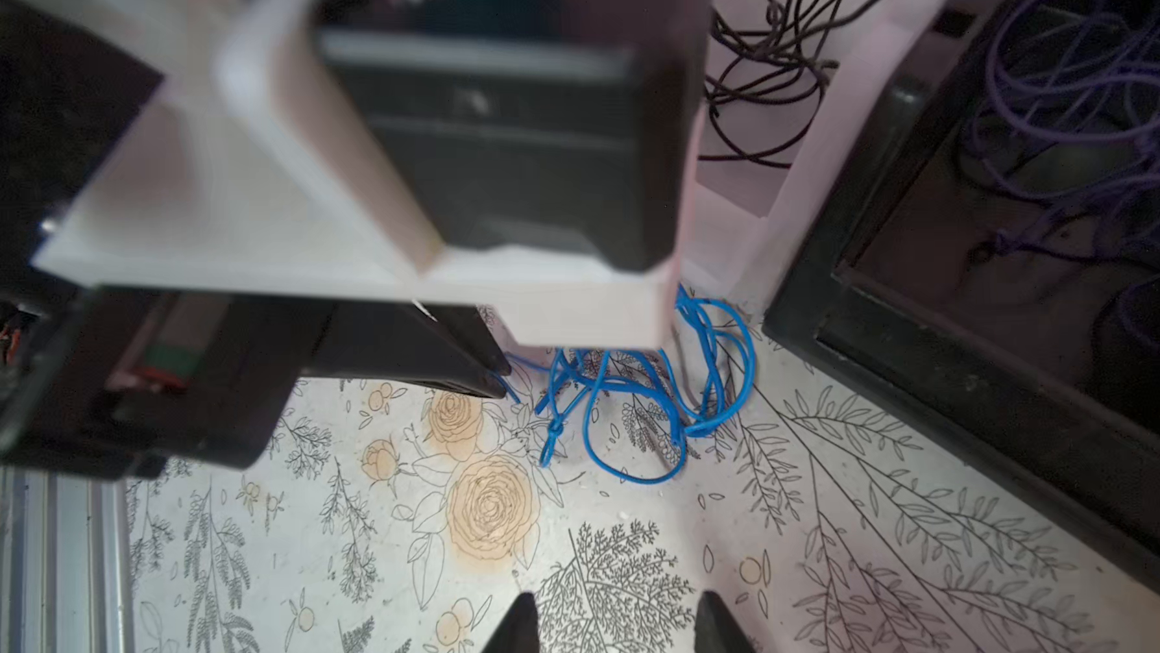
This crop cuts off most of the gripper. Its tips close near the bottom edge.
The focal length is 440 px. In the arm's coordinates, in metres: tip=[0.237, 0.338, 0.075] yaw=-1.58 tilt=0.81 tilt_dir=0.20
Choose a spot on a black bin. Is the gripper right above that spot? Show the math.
Black bin: pixel (944, 396)
Spot straight below the gripper: (650, 584)
Gap right in the image ≈ 0.085 m
Gap up in the image ≈ 0.048 m
Image right, in the arm's axes = (cos(yaw), sin(yaw)) = (cos(-1.58), sin(-1.58)) = (-0.009, -1.000)
Image up, in the arm's axes = (-sin(yaw), cos(yaw)) = (1.000, -0.009)
Move = gap right × image right + gap up × image up = 0.085 × (-0.009, -1.000) + 0.048 × (1.000, -0.009) = (0.047, -0.085) m
Target = tip + move = (0.237, 0.338) + (0.047, -0.085) = (0.284, 0.253) m
Distance to move = √(0.047² + (-0.085)²) = 0.097 m
Lined up (within 0.02 m)? 0.097 ≥ 0.02, so no
